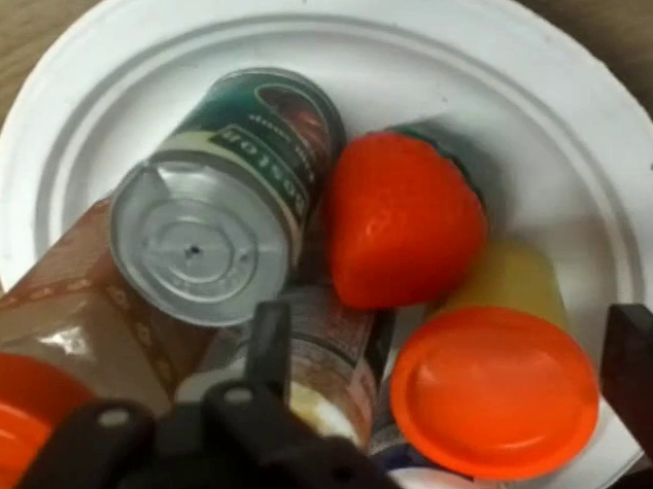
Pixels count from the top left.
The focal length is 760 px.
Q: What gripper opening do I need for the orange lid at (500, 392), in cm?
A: 5.0 centimeters
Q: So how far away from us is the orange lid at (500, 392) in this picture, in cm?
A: 18.5 centimeters
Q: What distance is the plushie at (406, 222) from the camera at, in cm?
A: 17.9 centimeters
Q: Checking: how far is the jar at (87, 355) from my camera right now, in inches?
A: 6.4 inches
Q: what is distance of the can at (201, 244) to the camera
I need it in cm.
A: 16.8 centimeters
